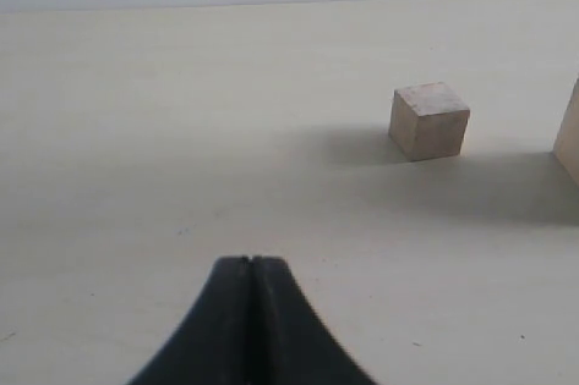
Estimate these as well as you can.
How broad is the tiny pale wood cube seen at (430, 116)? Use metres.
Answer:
Around 0.057 m.
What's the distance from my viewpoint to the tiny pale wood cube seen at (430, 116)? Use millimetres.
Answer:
Around 416 mm.
